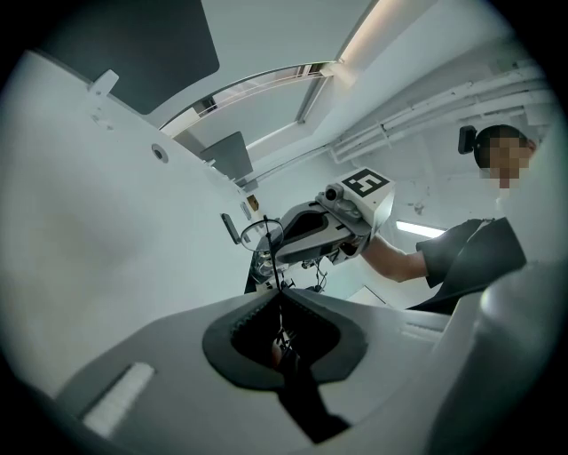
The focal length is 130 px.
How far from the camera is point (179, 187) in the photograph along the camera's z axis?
1.072 feet

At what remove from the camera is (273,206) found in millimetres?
3004

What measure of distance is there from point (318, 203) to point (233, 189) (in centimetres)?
122.0

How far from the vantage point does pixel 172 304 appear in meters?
0.150

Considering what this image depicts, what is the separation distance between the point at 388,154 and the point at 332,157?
1.335m

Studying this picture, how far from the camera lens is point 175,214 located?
262 mm

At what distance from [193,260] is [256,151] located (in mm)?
1437

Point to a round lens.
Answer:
[262, 235]

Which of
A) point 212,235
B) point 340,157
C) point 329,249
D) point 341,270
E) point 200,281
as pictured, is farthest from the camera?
point 341,270

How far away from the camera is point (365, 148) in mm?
2070

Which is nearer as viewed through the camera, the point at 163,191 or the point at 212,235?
the point at 163,191

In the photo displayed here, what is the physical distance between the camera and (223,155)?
2.376 ft

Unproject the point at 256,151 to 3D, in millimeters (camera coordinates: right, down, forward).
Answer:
(-282, -833, 1366)

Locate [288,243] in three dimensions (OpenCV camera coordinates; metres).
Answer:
(0.009, 0.020, 0.159)

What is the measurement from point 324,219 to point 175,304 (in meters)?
0.258

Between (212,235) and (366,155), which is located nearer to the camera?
(212,235)

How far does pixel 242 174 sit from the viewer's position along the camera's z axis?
132.1cm

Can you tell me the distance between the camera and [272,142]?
1366 mm
